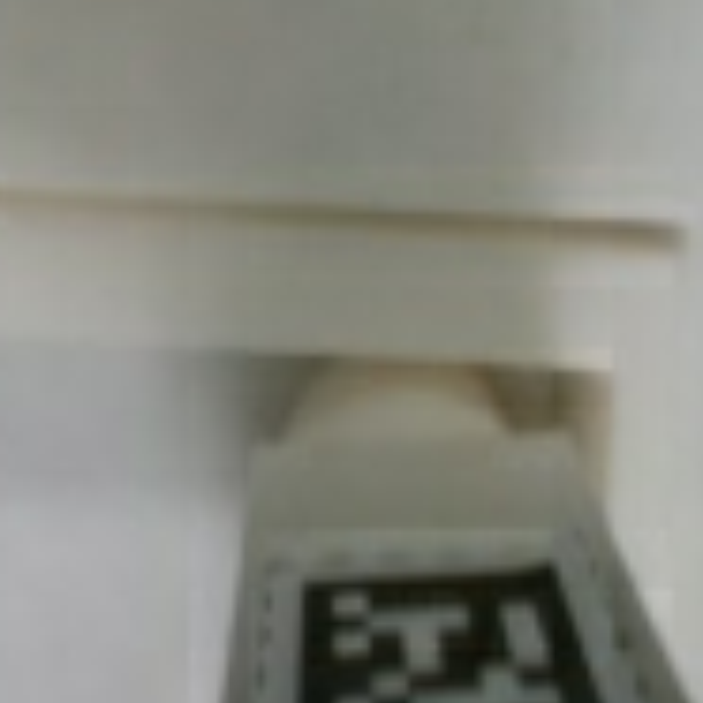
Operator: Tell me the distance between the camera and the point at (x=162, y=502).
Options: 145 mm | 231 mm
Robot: 145 mm
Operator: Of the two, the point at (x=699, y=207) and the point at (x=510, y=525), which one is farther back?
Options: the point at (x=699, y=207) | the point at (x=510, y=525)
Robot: the point at (x=699, y=207)
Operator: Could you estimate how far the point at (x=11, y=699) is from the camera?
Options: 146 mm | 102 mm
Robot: 146 mm
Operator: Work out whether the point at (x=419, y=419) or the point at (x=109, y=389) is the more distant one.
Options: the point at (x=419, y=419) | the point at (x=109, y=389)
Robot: the point at (x=109, y=389)
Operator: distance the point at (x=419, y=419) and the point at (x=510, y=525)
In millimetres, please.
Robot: 18 mm.
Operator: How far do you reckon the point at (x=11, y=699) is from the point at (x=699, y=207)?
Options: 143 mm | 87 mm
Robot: 87 mm
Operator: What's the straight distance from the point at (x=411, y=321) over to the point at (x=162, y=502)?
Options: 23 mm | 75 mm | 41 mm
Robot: 41 mm
